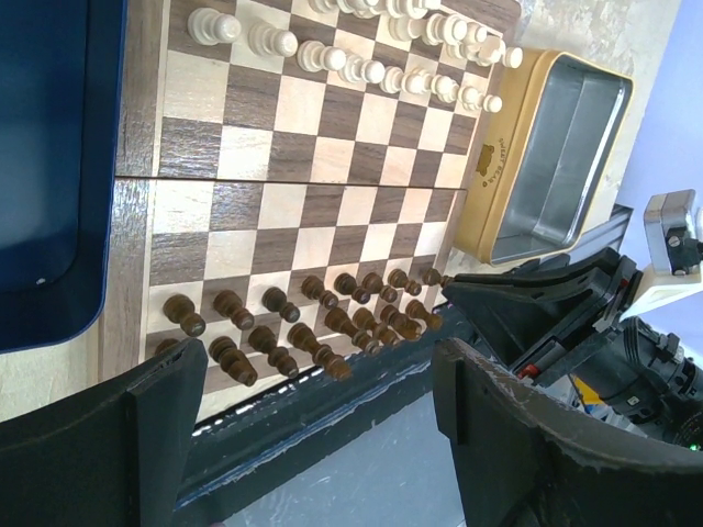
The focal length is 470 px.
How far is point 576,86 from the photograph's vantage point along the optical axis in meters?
0.501

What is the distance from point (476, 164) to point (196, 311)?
0.255 meters

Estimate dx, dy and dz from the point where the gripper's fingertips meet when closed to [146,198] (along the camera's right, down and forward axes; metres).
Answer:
(-0.091, -0.058, 0.081)

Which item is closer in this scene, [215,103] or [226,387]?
[215,103]

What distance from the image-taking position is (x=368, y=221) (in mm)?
338

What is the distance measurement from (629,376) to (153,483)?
0.300 metres

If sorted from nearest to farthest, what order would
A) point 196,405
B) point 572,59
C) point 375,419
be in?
point 196,405 < point 572,59 < point 375,419

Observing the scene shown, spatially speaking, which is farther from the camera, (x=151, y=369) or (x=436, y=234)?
(x=436, y=234)

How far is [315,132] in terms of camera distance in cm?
27.8

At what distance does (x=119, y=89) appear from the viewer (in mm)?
175

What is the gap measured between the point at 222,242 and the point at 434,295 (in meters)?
0.233

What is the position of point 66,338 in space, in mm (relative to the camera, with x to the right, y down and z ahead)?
(-119, 32, 196)

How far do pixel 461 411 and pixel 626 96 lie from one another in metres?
0.476

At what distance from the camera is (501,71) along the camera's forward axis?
0.372 metres

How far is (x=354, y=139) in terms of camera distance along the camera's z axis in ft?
0.983

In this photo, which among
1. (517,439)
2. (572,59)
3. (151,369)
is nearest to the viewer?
(517,439)

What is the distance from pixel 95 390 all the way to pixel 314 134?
211 mm

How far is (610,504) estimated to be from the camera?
5.4cm

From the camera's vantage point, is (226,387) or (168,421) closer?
(168,421)

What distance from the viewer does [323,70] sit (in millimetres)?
265

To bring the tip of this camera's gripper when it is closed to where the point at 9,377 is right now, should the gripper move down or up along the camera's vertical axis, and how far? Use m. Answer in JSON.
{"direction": "down", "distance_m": 0.033}

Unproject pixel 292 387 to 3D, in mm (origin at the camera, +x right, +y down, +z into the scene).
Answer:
(-49, 103, 393)

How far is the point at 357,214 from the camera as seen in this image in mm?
328

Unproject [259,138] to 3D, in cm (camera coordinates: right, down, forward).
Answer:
(-5.0, -6.8, 25.7)

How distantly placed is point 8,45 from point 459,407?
0.221 meters

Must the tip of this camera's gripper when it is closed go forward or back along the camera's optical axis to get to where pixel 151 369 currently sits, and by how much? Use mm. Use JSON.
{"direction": "back", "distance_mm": 38}

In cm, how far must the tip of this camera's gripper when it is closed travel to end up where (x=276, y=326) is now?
18.0
